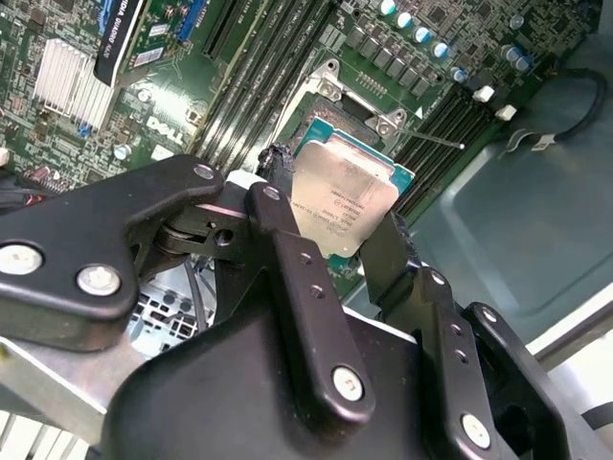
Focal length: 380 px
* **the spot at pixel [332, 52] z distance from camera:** 23.6 cm
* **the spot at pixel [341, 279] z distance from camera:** 32.7 cm
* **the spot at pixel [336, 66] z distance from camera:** 23.8 cm
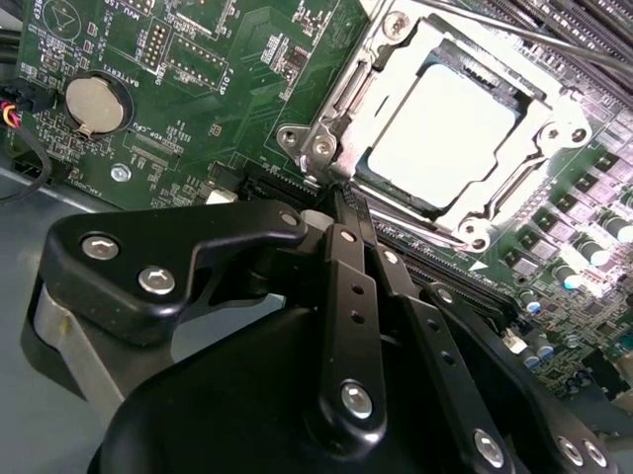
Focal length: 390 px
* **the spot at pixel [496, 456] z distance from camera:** 6.5 cm
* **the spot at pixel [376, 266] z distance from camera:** 11.8 cm
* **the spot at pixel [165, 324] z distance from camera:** 7.1 cm
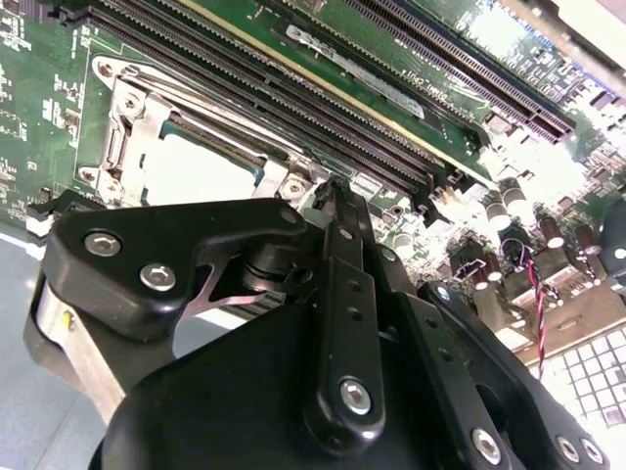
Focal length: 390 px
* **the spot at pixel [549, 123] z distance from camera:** 12.6 cm
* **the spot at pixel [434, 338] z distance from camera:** 8.7 cm
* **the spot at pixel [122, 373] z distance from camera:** 6.6 cm
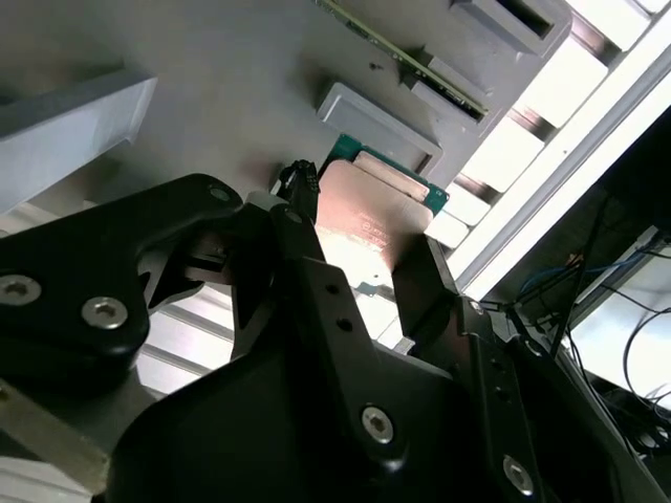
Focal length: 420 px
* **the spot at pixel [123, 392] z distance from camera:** 6.7 cm
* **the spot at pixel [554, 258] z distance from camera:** 122.2 cm
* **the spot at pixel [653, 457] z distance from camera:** 157.3 cm
